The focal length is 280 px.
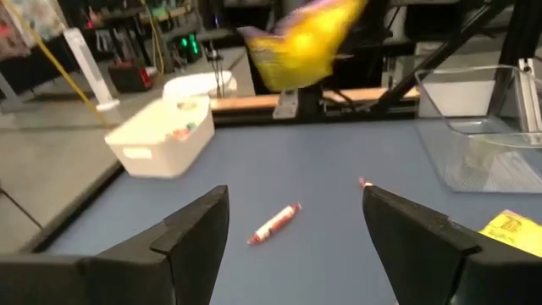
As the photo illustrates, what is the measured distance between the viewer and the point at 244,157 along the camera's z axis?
523 mm

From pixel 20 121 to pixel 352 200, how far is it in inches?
189.82

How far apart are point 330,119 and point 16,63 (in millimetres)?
5444

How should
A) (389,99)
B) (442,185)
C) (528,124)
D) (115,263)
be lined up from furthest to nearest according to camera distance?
(389,99) → (528,124) → (442,185) → (115,263)

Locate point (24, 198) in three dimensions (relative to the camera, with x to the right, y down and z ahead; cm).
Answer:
(-192.4, 33.7, 209.7)

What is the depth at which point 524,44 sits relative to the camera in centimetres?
44.3

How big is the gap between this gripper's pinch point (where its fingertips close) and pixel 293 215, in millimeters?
279

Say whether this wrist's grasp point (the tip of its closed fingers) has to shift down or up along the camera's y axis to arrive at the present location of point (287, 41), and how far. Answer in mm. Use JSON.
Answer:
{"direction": "up", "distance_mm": 76}

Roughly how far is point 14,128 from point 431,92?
15.262ft

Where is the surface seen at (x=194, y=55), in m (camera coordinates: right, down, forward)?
(-1.317, -1.666, 4.576)

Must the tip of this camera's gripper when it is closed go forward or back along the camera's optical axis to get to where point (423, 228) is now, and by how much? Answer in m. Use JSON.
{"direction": "back", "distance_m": 0.039}

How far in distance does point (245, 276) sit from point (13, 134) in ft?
14.196

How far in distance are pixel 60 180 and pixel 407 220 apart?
282.6cm

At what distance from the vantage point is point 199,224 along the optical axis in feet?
0.241

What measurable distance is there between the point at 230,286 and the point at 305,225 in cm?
12.0

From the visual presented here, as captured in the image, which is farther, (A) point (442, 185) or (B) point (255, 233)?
(A) point (442, 185)

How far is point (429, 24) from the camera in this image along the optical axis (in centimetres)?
19.6

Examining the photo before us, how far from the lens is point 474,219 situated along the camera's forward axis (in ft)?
1.082

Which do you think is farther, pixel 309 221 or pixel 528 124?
pixel 528 124

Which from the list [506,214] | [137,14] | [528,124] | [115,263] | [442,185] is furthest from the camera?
[137,14]

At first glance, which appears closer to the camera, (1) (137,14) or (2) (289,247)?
(2) (289,247)

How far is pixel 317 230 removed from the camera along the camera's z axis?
352 mm

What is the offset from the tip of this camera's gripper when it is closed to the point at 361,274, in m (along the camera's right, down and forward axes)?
(0.085, 0.110, 0.184)

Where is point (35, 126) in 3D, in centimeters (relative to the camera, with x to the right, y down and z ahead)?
(-299.7, -35.7, 341.6)

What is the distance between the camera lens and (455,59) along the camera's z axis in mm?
495

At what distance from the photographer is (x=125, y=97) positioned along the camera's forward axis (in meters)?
3.781

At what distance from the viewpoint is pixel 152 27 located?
12.899 ft
